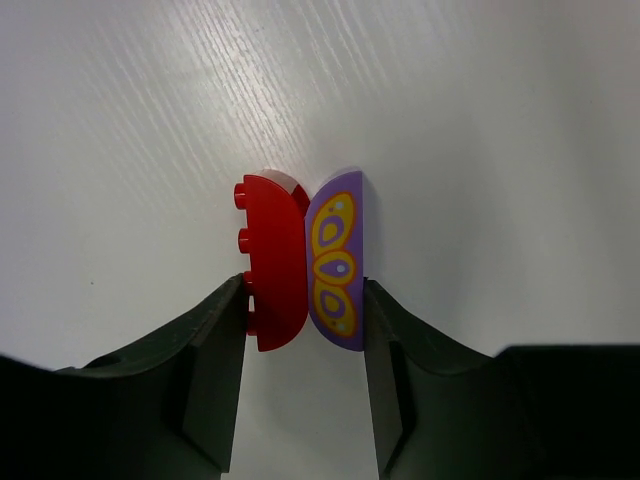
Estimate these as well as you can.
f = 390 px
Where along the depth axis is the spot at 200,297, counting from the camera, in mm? 168 millimetres.
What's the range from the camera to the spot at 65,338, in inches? 6.8 inches.
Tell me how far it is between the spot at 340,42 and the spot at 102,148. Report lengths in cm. 10.1 centimetres.
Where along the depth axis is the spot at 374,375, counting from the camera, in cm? 11.4 centimetres.
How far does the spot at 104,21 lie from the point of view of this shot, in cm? 14.3 centimetres.
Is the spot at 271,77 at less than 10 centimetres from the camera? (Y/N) N.
